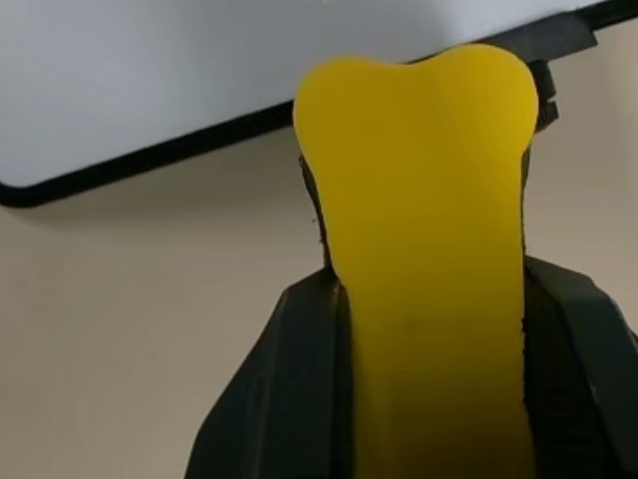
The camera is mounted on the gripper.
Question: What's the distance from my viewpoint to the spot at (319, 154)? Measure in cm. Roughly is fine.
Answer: 9 centimeters

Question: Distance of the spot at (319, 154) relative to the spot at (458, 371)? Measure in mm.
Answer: 32 millimeters

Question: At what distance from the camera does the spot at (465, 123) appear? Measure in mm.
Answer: 87 millimeters

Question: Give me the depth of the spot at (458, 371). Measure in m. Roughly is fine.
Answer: 0.08 meters

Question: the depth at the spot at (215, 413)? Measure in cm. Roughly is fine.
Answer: 7 centimeters

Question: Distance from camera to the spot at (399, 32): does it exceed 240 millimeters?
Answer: no

